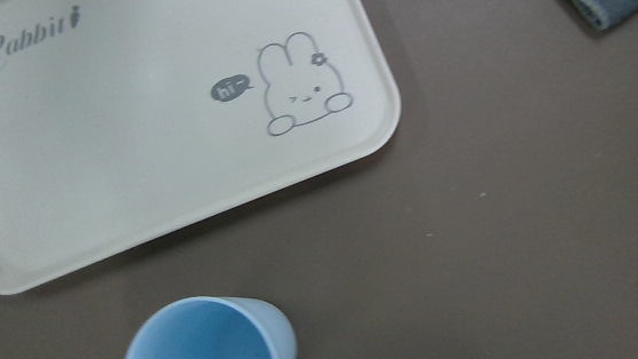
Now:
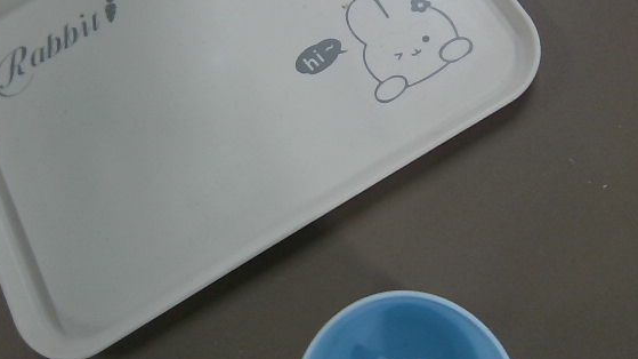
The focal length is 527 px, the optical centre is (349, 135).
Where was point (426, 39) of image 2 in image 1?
[317, 89]
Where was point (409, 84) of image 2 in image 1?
[296, 124]
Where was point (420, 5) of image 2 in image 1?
[319, 59]
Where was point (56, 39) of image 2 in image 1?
[28, 34]
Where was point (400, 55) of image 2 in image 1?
[294, 98]
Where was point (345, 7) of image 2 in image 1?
[259, 50]
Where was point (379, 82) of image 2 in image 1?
[273, 118]
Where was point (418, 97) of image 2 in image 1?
[300, 136]
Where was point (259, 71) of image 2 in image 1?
[182, 91]
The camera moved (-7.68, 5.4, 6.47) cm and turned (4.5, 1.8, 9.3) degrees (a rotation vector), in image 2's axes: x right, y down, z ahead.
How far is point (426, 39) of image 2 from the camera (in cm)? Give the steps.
In image 1: (317, 89)
Lens distortion: small
With the camera's turn undone = (317, 89) rotated by (-4.5, -1.8, -9.3) degrees = (297, 137)
Parallax in x = 297 - 426 = -129 px
Pixels from centre = 297 - 349 = -52 px
Depth = (focal length × move right - pixels from centre × move ahead) / parallax = (527 × (-7.68) - (-52) × 6.47) / (-129) = (-4047.36 - (-336.44)) / (-129) = -3710.92 / (-129) = 28.8 cm
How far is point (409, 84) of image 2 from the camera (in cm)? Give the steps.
In image 1: (296, 124)
Lens distortion: small
With the camera's turn undone = (296, 124) rotated by (-4.5, -1.8, -9.3) degrees = (281, 175)
Parallax in x = 281 - 409 = -128 px
Pixels from centre = 281 - 349 = -68 px
Depth = (focal length × move right - pixels from centre × move ahead) / parallax = (527 × (-7.68) - (-68) × 6.47) / (-128) = (-4047.36 - (-439.96)) / (-128) = -3607.4 / (-128) = 28.2 cm
